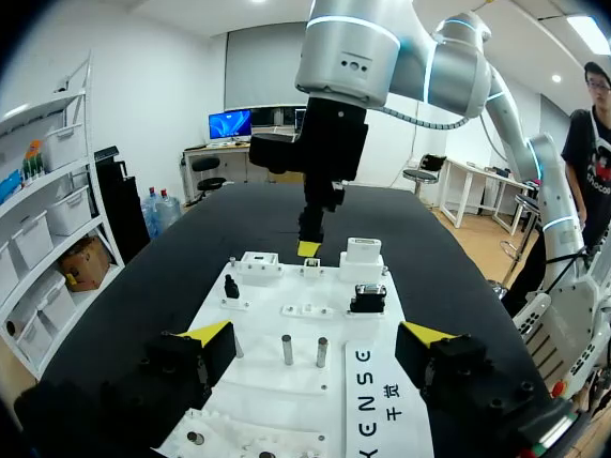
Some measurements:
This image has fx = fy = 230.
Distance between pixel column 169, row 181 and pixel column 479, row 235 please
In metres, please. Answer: ~3.605 metres
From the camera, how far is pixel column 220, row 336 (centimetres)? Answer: Roughly 9.0 centimetres from the viewpoint.
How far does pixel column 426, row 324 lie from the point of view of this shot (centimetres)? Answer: The depth is 22.6 centimetres.
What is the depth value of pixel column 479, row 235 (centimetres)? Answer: Around 205.7 centimetres.
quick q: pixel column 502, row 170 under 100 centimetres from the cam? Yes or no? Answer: no
